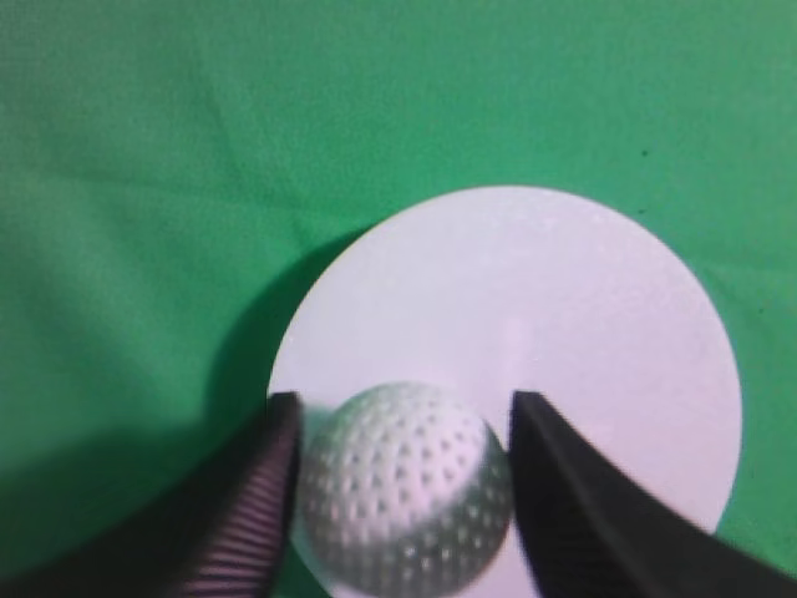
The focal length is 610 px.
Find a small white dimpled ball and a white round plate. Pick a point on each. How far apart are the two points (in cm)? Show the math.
Small white dimpled ball: at (405, 482), depth ~ 10.5 cm
White round plate: at (488, 292), depth ~ 16.1 cm
Gap in the image plane ~ 3.9 cm
Depth gap = 16.1 - 10.5 = 5.6 cm
Total distance = sqrt(gap in the image plane**2 + depth gap**2) = sqrt(3.9**2 + 5.6**2) = 6.8 cm
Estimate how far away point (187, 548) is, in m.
0.068
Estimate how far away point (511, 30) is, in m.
0.172
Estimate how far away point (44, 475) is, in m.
0.182
